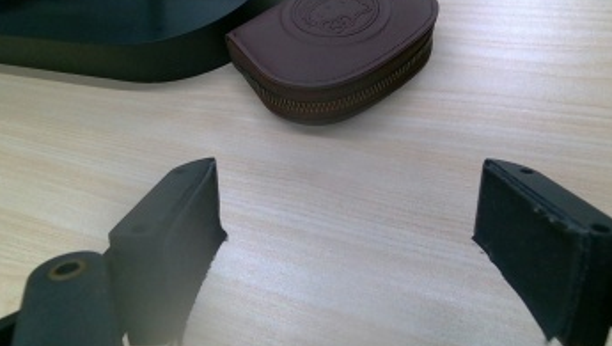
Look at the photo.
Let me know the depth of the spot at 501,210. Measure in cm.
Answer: 8.8
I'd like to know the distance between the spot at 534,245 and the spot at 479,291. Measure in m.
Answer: 0.073
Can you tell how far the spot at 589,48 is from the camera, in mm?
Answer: 197
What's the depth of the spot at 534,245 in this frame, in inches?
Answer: 3.0
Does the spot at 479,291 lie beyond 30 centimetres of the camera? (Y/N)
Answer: N
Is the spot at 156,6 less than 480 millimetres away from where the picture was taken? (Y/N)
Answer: Y
